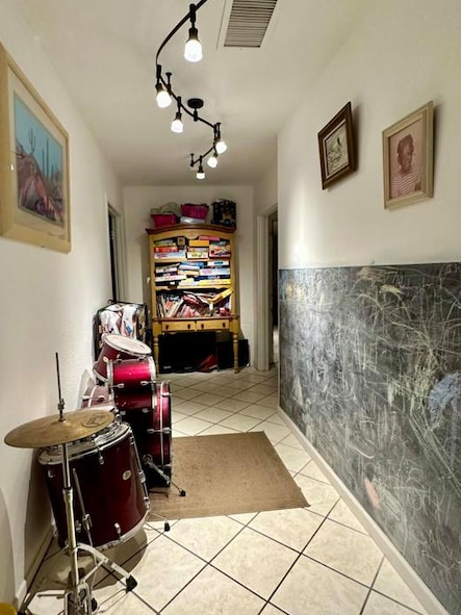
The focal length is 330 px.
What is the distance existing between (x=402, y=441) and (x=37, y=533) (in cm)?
174

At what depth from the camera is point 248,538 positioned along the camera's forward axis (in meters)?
1.67

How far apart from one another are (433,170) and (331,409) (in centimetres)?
142

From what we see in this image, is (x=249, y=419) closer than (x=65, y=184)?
No

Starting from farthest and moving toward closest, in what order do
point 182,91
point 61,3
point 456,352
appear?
point 182,91, point 61,3, point 456,352

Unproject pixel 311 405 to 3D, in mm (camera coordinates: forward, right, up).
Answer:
(2431, 573, -715)

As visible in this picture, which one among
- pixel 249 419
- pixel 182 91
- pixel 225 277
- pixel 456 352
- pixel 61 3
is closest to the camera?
pixel 456 352

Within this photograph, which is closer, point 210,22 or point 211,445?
point 210,22

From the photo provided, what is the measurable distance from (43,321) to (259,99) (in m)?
2.08

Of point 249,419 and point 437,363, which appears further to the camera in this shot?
point 249,419

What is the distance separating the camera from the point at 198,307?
4.52m

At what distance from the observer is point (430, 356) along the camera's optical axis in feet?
4.27

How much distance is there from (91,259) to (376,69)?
2.20 meters

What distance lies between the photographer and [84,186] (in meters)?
2.50

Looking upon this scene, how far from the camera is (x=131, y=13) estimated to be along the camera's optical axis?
152cm

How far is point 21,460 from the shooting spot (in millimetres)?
1348

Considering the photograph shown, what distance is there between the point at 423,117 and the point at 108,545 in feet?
6.92

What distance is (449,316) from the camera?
1212 millimetres

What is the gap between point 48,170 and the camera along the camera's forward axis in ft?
5.44

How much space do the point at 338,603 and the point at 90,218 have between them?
2.81 metres

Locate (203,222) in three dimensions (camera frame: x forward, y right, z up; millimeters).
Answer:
(4482, -389, 1133)

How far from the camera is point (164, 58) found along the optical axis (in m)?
1.88

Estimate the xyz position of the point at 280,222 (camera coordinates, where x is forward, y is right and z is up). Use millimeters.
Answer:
(3080, 435, 766)
